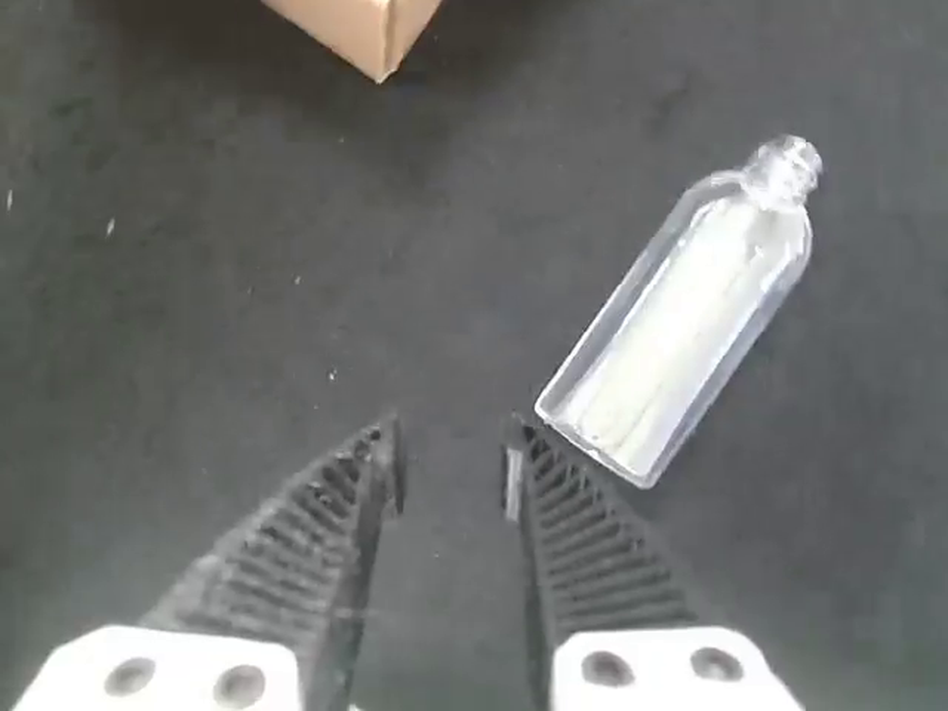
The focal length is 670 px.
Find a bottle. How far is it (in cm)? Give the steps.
Pixel: (708, 282)
Opposite edges: (588, 452), (808, 143)
Apparent size = √((808 - 588)² + (452 - 143)²) = 379 px
Real size ≈ 13.7 cm
Distance from the camera = focal length · real size / apparent size = 670 · 13.7 / 379 = 24.2 cm
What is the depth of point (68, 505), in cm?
21.5
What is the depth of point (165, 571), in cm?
21.9
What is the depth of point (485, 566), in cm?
23.2
